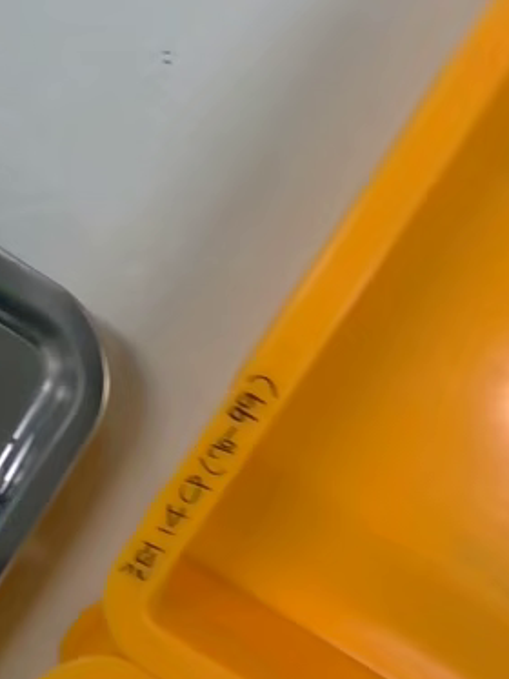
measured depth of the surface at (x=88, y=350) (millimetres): 252
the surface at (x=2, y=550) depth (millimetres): 256
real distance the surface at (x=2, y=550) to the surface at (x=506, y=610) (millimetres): 208
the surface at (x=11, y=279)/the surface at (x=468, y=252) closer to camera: surface at (x=11, y=279)
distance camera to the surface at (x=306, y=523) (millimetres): 292
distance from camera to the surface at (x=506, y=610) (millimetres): 300
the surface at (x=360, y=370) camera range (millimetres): 289
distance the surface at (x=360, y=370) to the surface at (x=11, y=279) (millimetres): 137
